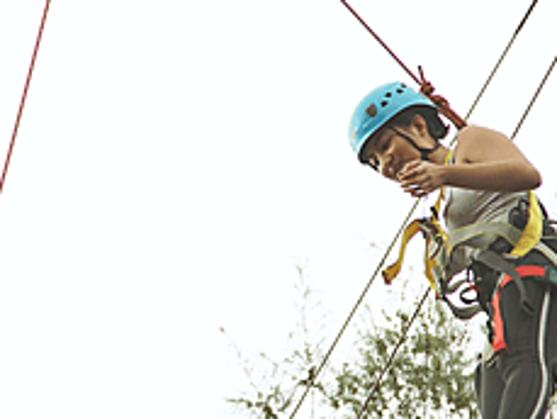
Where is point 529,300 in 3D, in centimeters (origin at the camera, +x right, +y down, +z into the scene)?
(70, 25, 948)

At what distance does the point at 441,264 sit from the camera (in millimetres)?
9903

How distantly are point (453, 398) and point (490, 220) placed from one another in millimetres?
8157

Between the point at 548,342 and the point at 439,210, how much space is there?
770 mm

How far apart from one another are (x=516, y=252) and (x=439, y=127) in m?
0.82

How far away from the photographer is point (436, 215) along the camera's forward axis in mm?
10076

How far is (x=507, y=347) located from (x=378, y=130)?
3.25 feet

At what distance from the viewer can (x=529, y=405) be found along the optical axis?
922 centimetres

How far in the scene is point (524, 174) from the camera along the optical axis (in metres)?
9.34

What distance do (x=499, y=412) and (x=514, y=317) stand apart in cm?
31

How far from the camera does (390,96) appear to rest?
399 inches

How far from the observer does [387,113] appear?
1007cm

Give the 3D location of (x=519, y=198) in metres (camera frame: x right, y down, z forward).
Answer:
(0.69, -0.03, 9.73)

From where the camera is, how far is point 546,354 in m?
9.38

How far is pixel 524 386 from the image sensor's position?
9279mm

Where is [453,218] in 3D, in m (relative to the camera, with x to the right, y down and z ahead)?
(0.51, 0.02, 9.92)

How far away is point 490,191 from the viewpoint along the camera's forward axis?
9329 millimetres
